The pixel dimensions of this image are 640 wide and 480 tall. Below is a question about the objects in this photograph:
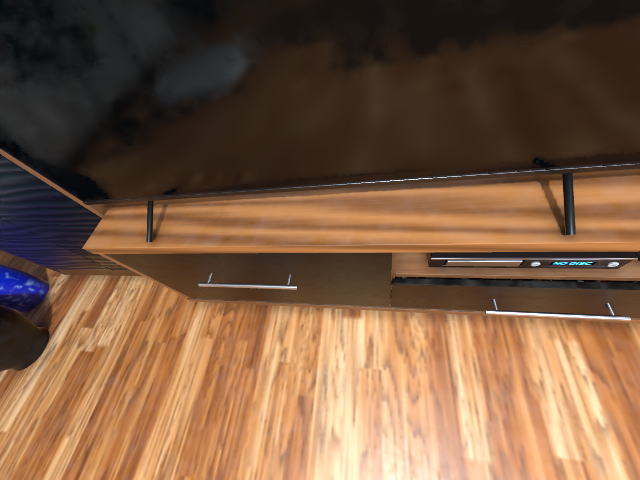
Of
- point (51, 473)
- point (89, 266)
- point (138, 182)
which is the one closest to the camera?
point (138, 182)

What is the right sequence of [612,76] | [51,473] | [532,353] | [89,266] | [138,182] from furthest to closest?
[89,266], [51,473], [532,353], [138,182], [612,76]

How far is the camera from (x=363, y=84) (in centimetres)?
30.8

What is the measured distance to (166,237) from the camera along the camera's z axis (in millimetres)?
581

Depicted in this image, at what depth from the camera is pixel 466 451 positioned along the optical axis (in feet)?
1.99

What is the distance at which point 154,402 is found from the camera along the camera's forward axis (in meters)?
0.82

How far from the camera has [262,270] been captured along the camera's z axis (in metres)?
0.63

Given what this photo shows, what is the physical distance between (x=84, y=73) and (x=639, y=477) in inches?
49.03

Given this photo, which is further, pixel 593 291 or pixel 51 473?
pixel 51 473

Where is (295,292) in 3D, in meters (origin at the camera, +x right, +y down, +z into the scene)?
(-0.074, 0.158, 0.755)

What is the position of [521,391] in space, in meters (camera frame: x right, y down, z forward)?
(0.518, 0.389, 0.643)

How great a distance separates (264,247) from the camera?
0.51 metres

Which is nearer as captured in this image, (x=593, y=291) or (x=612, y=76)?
(x=612, y=76)

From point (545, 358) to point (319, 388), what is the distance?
62.0 centimetres

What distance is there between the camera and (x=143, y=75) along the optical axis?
1.076ft

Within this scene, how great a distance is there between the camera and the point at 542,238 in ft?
1.30

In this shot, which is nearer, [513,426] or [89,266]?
[513,426]

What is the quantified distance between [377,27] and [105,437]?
1.25 meters

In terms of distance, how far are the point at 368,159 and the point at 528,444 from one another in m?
0.76

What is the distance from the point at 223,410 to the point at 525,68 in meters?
1.01

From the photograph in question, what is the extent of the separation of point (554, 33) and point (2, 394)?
180.1cm

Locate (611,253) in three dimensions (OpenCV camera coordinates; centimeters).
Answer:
(56.3, 2.6, 48.3)

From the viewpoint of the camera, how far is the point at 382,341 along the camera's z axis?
0.77 meters
